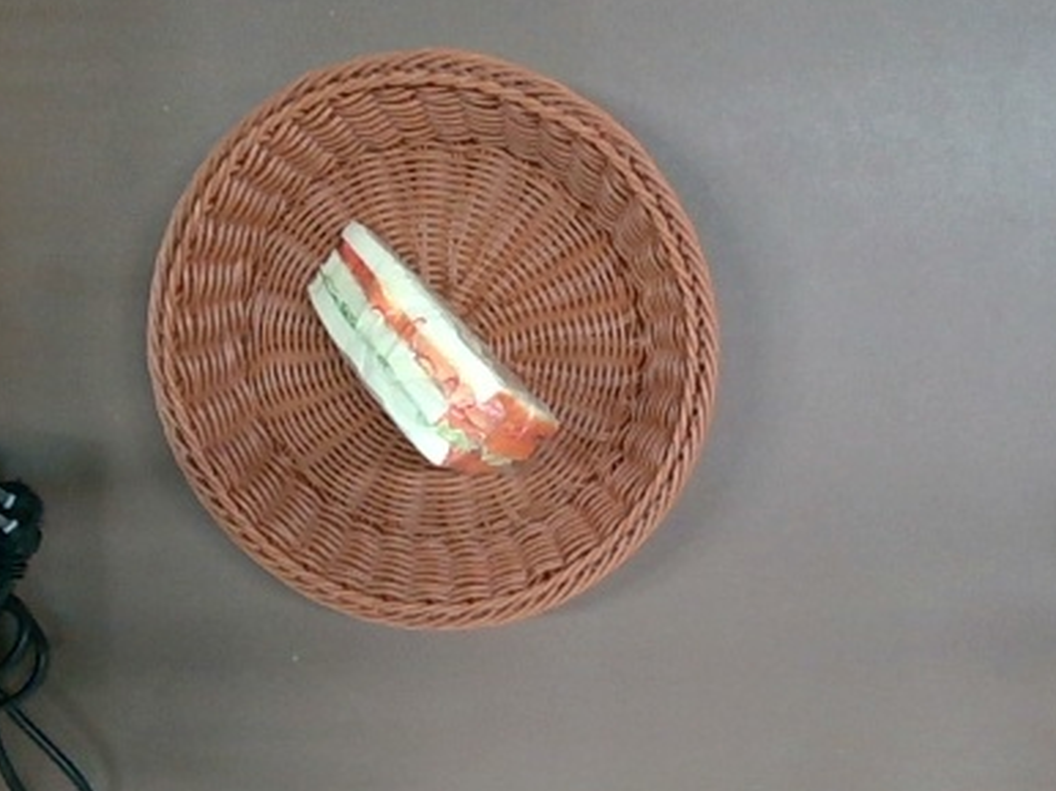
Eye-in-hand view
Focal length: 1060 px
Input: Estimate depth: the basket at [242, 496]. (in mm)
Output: 569 mm
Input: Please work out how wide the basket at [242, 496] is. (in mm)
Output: 290 mm
